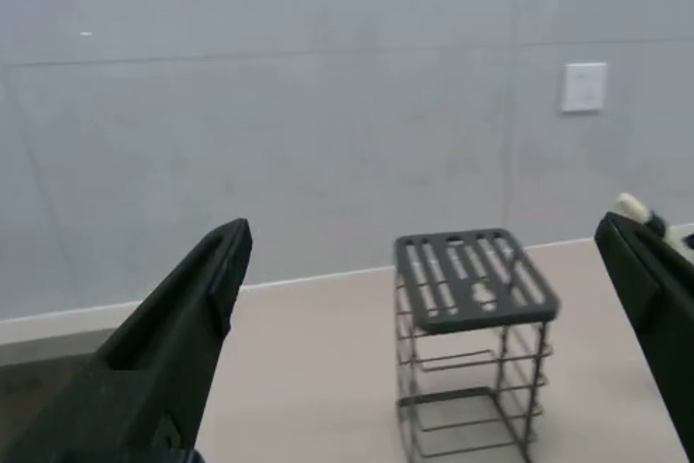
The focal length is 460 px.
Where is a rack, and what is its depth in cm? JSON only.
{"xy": [472, 287], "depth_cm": 37.5}
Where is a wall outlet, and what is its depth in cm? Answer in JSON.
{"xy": [584, 75], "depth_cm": 84.4}
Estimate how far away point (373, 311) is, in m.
0.748
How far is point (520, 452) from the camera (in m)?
0.472
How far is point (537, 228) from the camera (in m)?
0.958
